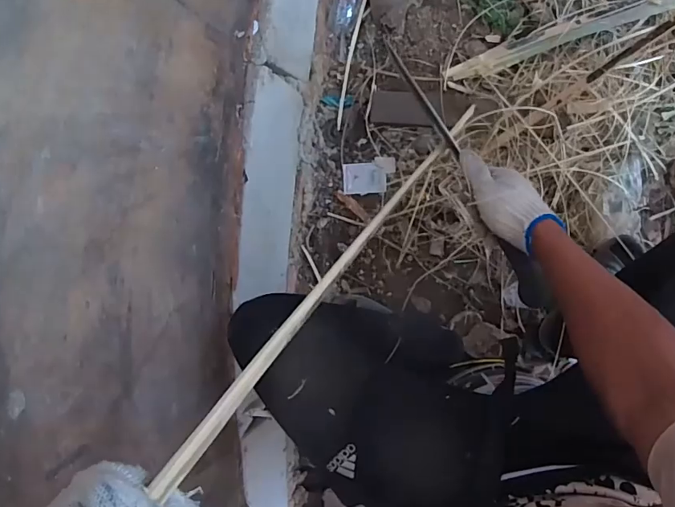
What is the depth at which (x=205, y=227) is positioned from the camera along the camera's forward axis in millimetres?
683

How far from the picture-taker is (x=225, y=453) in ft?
2.316

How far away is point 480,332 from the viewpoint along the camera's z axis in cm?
88.8

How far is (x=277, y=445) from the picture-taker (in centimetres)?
91.2

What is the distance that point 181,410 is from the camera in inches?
24.08

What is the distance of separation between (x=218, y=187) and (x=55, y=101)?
1.034 feet

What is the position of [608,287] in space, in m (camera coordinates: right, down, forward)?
(0.222, 0.033, 0.364)

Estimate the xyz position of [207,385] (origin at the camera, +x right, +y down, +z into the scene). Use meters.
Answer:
(-0.191, 0.190, 0.680)

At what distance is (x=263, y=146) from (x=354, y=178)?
0.242 meters

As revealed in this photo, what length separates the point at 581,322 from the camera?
38.5 cm

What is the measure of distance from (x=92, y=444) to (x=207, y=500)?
10.42 inches

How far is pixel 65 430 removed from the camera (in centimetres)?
41.7

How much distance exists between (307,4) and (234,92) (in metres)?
0.302

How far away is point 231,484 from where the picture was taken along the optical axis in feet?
2.353

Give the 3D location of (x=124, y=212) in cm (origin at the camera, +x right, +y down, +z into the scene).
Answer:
(-24.2, -4.0, 51.9)

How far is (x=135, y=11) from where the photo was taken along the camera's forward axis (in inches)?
19.03

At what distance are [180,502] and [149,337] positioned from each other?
0.413 m
